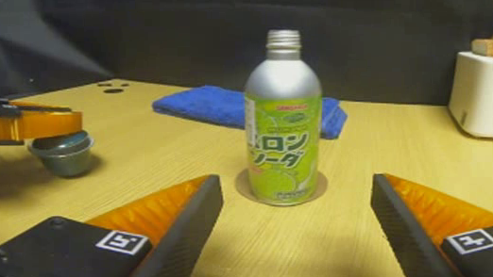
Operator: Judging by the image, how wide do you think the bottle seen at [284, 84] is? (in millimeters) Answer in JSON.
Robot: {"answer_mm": 61}
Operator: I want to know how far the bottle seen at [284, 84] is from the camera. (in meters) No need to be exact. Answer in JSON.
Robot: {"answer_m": 0.24}
